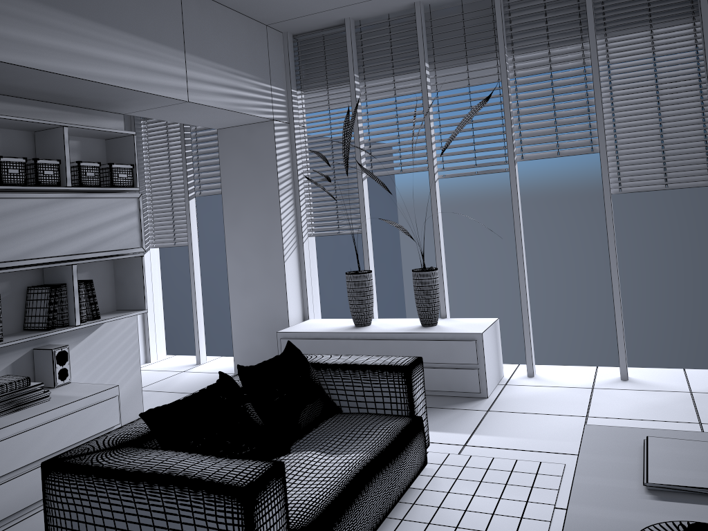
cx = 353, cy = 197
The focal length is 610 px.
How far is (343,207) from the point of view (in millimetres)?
5440

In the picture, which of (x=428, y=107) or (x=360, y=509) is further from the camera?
(x=428, y=107)

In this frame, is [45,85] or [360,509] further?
[45,85]

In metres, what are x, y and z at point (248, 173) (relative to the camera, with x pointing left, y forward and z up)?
(0.93, 5.40, 0.21)

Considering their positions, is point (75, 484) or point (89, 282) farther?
point (89, 282)

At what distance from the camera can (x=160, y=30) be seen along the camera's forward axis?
13.4 ft

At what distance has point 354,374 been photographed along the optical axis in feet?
10.4

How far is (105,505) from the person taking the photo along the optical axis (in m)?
2.01

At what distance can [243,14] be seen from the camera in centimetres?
500

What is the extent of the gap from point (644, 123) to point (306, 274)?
302 cm

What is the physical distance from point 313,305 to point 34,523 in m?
3.05

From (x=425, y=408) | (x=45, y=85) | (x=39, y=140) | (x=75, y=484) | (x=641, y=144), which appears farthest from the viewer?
(x=641, y=144)

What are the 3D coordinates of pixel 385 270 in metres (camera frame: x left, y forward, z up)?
(-0.89, 17.31, -2.07)

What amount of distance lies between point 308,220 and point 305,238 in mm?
178

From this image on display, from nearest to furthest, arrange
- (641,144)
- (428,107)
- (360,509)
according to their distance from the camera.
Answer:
(360,509), (641,144), (428,107)

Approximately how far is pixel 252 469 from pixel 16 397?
1.92 meters

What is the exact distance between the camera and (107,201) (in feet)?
12.9

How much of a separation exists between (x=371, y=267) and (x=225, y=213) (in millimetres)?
1421

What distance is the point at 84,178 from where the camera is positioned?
3807 millimetres

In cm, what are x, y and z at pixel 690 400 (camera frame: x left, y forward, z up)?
(-212, 384, -128)

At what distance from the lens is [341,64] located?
5.68 metres

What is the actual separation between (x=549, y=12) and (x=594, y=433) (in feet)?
11.6

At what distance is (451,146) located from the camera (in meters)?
5.03
